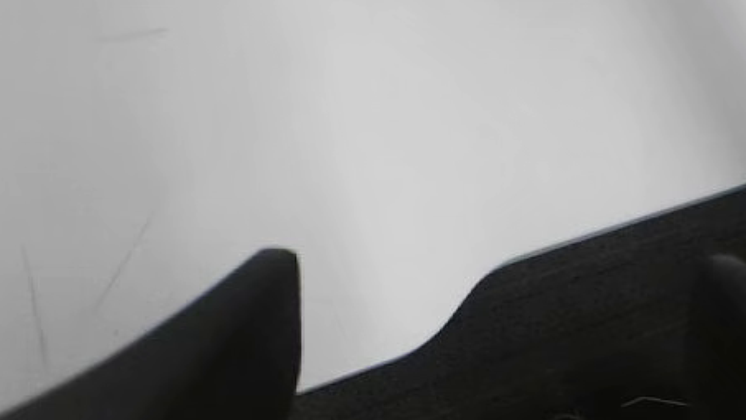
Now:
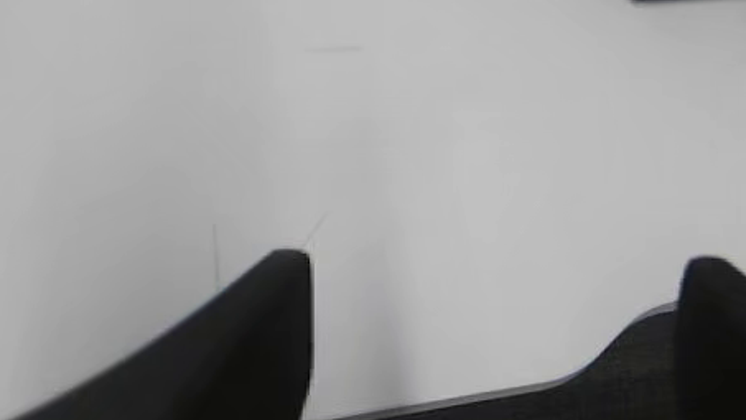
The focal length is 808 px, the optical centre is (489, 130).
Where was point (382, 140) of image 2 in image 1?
[206, 133]
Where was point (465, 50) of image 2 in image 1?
[285, 20]
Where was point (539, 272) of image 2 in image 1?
[384, 251]
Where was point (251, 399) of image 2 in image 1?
on the gripper
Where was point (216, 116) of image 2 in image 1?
[13, 129]
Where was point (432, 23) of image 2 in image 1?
out of view
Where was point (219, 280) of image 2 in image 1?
[44, 312]
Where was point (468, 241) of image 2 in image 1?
[309, 229]
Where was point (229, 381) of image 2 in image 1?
on the gripper
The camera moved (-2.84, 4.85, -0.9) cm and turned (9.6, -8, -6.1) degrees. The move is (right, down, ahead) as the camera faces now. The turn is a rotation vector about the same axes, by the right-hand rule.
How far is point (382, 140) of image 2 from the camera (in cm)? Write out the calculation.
In image 1: (206, 133)
Lens distortion: small
With the camera's turn undone = (206, 133) rotated by (-9.6, 8, 6.1) degrees = (319, 243)
Disparity in y = 243 - 140 = 103 px
Pixels from centre = 243 - 130 = 113 px
Depth = (focal length * move down - pixels from centre * move ahead) / disparity = (808 * 4.85 - 113 * (-0.9)) / 103 = (3918.8 - (-101.7)) / 103 = 4020.5 / 103 = 39.0 cm
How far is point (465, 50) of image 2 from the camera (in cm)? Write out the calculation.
In image 1: (285, 20)
Lens distortion: small
With the camera's turn undone = (285, 20) rotated by (-9.6, 8, 6.1) degrees = (408, 143)
Disparity in y = 143 - 50 = 93 px
Pixels from centre = 143 - 130 = 13 px
Depth = (focal length * move down - pixels from centre * move ahead) / disparity = (808 * 4.85 - 13 * (-0.9)) / 93 = (3918.8 - (-11.7)) / 93 = 3930.5 / 93 = 42.3 cm
